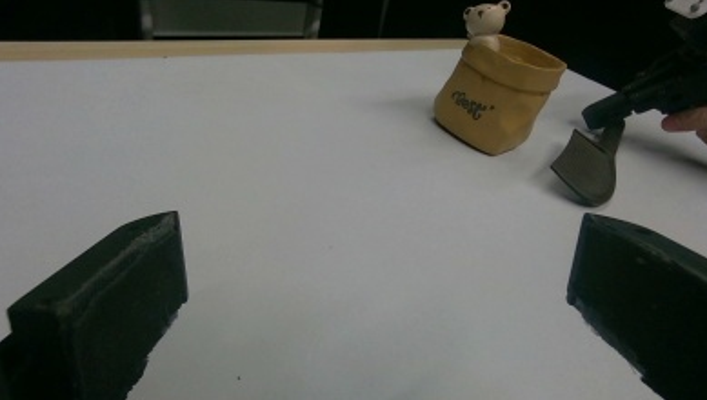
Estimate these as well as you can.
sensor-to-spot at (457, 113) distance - 330 mm
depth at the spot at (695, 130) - 389 mm
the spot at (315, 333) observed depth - 167 mm
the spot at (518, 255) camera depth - 240 mm
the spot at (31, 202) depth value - 185 mm
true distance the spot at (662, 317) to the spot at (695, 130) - 432 mm
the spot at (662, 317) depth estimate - 70 mm
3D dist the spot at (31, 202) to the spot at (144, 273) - 168 mm
